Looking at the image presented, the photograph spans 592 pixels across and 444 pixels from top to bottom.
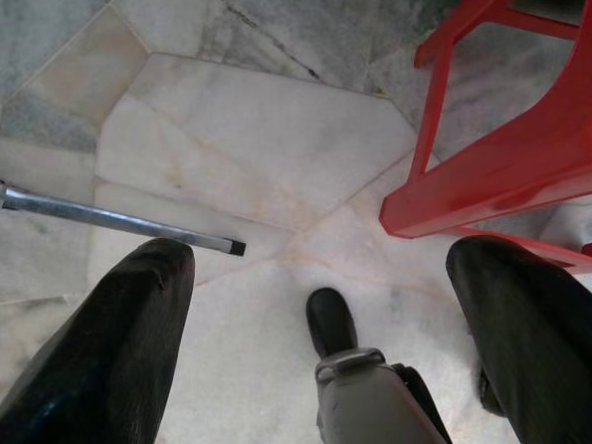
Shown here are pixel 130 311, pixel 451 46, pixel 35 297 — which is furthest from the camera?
pixel 35 297

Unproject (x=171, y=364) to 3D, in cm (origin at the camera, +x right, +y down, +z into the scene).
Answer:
(-2.6, 3.0, 8.3)

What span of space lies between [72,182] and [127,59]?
22.4cm

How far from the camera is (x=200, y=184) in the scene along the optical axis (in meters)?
0.662

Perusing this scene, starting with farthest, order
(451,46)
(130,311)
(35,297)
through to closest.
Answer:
(35,297) > (451,46) > (130,311)

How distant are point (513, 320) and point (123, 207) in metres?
0.665

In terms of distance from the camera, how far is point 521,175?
1.082ft

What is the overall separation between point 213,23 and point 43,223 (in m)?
0.430

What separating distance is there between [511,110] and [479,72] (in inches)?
3.26

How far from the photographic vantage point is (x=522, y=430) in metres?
0.076

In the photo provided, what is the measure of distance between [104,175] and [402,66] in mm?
521

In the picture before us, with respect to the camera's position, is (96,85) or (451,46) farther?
(96,85)

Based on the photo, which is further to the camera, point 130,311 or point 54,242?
point 54,242

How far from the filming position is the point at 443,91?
0.558 m

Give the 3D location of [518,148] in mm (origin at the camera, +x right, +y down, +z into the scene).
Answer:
(182, -60, 330)

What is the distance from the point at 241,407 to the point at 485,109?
2.048 ft

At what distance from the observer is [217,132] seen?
2.188 ft

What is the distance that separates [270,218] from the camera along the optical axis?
65.8 centimetres

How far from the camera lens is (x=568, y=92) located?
0.284 m

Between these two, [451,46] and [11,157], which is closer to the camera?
[451,46]

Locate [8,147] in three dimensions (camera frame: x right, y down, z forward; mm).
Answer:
(-470, -121, 663)

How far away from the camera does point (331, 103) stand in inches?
26.36

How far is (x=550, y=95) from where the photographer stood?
0.987ft
